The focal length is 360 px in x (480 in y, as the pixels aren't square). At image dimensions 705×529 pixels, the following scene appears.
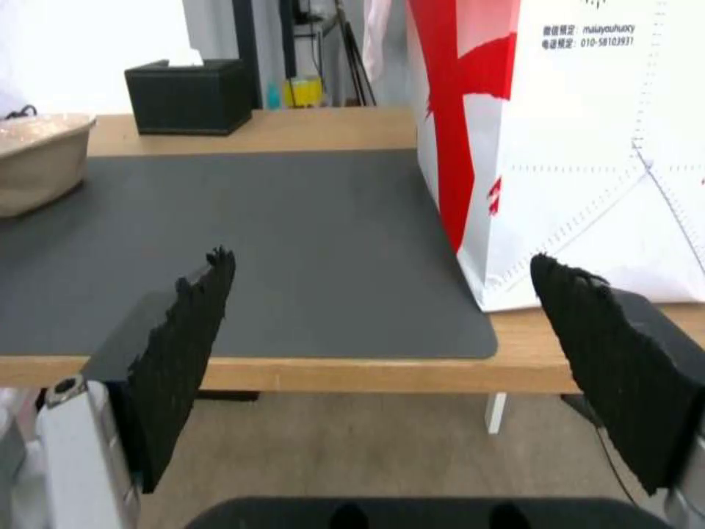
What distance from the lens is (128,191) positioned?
20.39 inches

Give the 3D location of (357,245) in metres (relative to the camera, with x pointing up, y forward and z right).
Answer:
(0.016, 0.403, 0.003)

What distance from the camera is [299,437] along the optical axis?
115.1 centimetres

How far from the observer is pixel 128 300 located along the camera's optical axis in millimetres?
341

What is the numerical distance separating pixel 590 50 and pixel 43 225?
0.598 metres

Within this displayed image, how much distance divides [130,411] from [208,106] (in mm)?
697

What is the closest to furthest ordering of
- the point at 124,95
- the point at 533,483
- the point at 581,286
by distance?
1. the point at 581,286
2. the point at 124,95
3. the point at 533,483

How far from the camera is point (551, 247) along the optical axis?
0.287 meters

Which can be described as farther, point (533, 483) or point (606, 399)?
point (533, 483)

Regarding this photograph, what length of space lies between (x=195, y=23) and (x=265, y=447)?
0.914 m

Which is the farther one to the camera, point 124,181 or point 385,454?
point 385,454

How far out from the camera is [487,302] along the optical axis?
30.9 cm

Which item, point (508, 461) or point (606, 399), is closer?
point (606, 399)

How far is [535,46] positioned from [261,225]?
12.59 inches

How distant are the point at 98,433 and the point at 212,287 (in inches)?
1.91

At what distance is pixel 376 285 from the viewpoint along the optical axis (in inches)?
13.94

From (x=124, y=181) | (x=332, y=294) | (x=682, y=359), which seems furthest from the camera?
(x=124, y=181)

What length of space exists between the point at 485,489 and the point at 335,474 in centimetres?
44.6

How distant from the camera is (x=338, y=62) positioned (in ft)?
9.081

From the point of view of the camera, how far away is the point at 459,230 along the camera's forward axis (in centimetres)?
31.7

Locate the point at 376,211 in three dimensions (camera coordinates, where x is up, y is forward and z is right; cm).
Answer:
(5.2, 45.6, 2.8)

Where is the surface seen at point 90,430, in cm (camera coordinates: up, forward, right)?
(-2.2, 6.3, -4.7)

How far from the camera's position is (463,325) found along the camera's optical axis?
0.312 m
